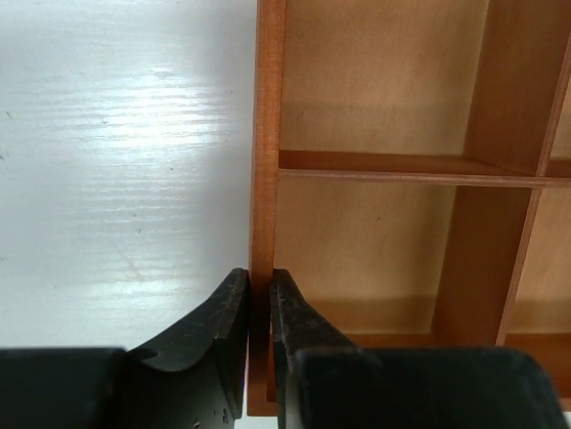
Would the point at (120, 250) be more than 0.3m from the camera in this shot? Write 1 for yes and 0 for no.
0
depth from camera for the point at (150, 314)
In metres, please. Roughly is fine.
Close to 0.18m.
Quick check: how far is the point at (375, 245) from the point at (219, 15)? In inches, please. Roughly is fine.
Straight line: 4in.
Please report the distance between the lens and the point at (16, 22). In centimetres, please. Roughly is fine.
That's 14cm.
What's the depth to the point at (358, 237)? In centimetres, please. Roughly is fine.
17cm or so.
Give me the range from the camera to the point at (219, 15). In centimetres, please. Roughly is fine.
The depth is 15cm.
